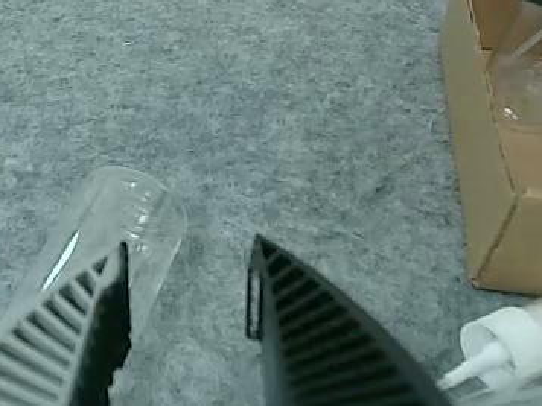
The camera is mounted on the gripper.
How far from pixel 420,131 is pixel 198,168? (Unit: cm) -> 10.2cm
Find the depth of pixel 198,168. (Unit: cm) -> 29.4cm
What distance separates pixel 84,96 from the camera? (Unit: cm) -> 32.0cm
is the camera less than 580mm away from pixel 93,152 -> Yes
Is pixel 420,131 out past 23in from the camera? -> No
